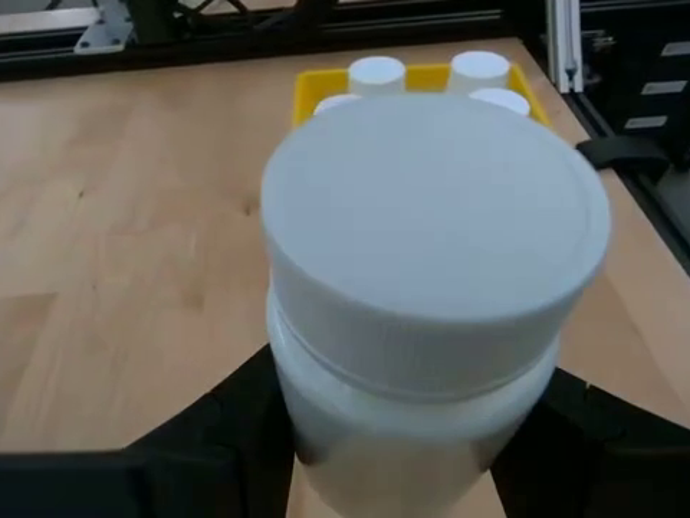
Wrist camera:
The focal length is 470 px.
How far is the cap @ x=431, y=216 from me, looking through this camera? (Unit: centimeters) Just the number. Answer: 4.8
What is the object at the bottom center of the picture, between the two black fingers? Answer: A white bottle with a white lid
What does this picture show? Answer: A black gripper holds a white capped bottle over a light wooden table, with a yellow container of more white-capped items behind it.
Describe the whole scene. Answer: A large white bottle with a ribbed white lid is held between black gripper fingers above a pale wooden tabletop. Behind it sits a yellow container with several white-capped items in it. Dark frame rails, cables and metal parts run along the back and right edges of the table.
